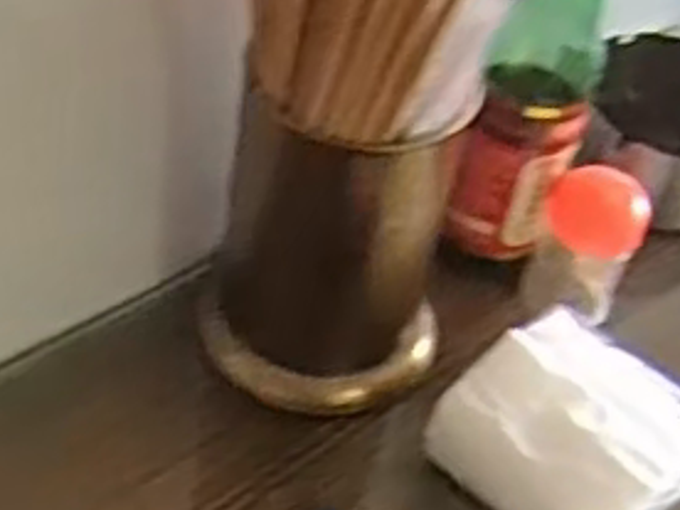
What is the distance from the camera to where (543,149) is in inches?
26.33

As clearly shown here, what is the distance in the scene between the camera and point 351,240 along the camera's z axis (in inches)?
23.83

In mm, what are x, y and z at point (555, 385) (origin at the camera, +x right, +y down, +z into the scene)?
(94, 57, 613)

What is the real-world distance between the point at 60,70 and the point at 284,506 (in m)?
0.212

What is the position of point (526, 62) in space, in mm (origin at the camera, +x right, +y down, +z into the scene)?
(86, -89, 649)

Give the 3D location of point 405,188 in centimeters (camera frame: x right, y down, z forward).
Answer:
(2.8, -2.8, 59.6)

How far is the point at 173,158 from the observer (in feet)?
2.098

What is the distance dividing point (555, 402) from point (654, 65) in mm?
293

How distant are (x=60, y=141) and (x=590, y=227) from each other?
0.832ft

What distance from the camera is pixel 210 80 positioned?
0.610 meters

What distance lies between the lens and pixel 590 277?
0.705 m

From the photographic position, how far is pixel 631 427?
0.609 metres

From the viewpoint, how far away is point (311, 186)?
58.5 centimetres

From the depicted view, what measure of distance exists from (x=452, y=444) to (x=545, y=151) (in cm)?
15.1

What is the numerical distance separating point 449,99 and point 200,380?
230mm

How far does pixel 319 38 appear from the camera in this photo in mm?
508

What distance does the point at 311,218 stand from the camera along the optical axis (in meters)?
0.598
